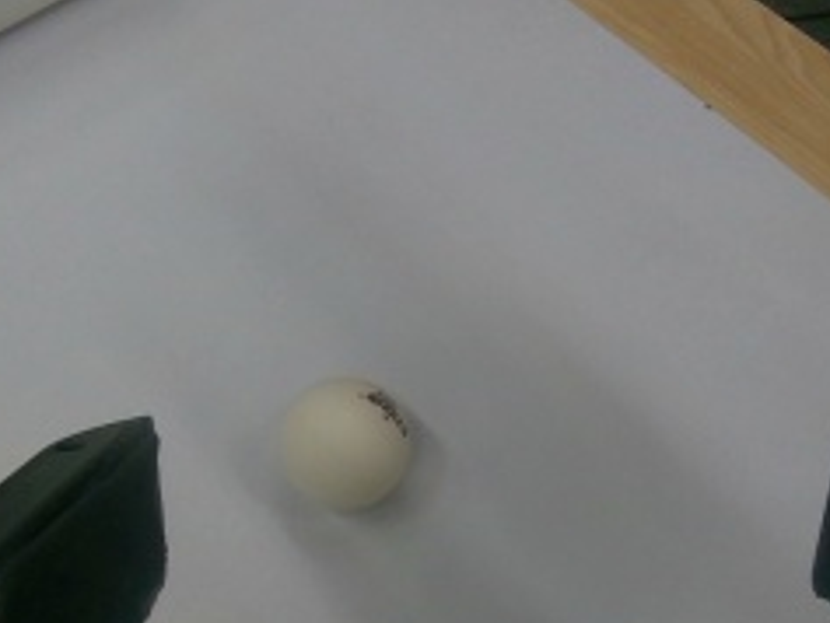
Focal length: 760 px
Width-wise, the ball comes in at 3.9 cm.
